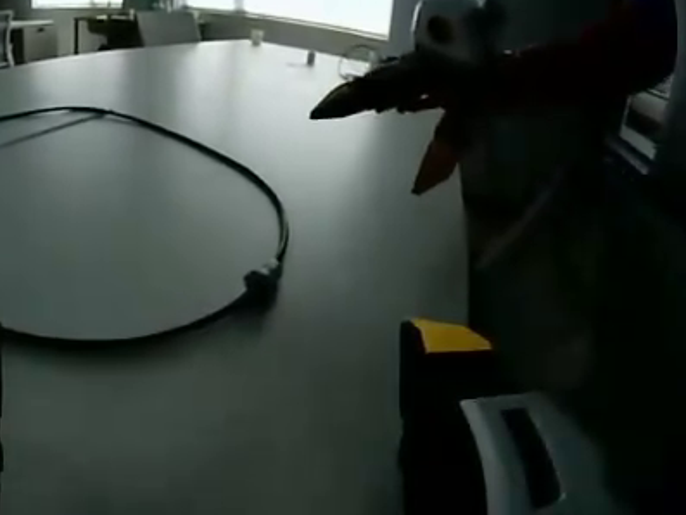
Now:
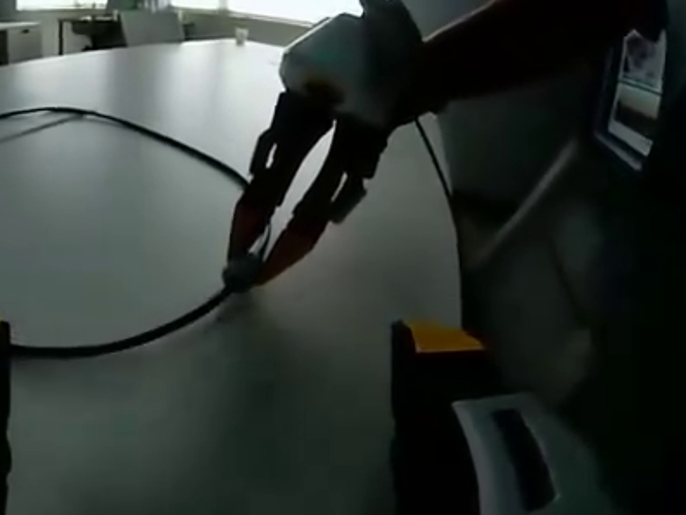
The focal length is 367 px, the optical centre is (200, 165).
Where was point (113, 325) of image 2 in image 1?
[133, 321]
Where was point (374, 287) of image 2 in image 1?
[385, 289]
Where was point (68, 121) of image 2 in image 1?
[87, 120]
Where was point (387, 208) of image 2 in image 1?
[402, 212]
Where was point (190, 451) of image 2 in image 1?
[207, 442]
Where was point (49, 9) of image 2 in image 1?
[65, 8]
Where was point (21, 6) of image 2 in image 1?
[37, 4]
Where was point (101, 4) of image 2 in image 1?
[116, 3]
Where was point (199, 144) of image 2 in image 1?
[216, 146]
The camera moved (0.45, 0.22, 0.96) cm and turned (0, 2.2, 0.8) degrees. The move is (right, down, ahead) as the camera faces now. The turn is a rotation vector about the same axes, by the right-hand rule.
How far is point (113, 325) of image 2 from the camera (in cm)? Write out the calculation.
In image 1: (133, 321)
Lens distortion: too large to triangulate
Depth ≈ 21.4 cm
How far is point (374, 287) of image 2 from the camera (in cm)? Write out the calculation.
In image 1: (385, 289)
Lens distortion: too large to triangulate
Depth ≈ 25.7 cm
